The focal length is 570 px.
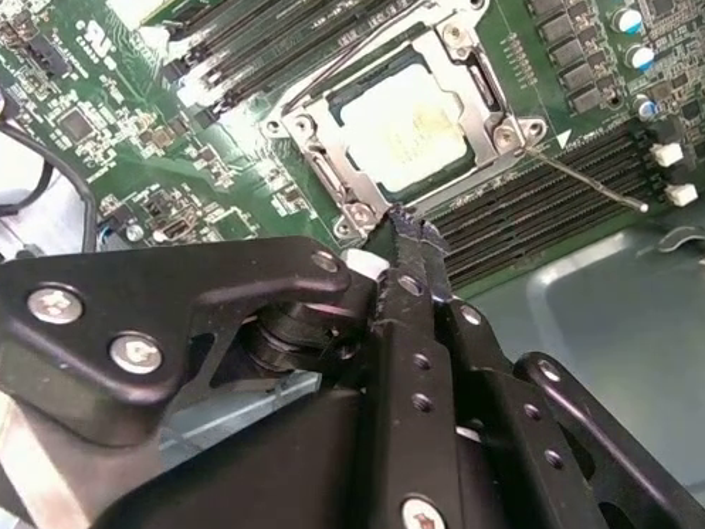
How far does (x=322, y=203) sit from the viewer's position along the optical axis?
10.08 inches

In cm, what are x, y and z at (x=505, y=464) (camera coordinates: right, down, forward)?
(2.3, 3.0, 8.2)

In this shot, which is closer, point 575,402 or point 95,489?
point 95,489

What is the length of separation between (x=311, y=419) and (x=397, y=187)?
0.173 meters

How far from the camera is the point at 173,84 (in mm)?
233

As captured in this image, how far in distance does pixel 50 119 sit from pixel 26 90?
1.4 centimetres

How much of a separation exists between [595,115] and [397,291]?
0.156 metres

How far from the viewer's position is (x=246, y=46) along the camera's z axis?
0.221 m

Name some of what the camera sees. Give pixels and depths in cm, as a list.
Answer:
- thin lever (595, 182): 23.8 cm

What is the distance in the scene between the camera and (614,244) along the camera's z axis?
9.96 inches

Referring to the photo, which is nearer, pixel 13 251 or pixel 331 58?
pixel 331 58

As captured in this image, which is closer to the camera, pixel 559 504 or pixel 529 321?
pixel 559 504

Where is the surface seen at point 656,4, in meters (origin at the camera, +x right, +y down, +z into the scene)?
(0.112, -0.096, 0.206)

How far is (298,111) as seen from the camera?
9.08 inches

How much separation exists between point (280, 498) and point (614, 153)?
219 millimetres

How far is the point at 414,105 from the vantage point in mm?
224

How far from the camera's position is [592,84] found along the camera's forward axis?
219 mm

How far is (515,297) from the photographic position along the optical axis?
0.855 ft
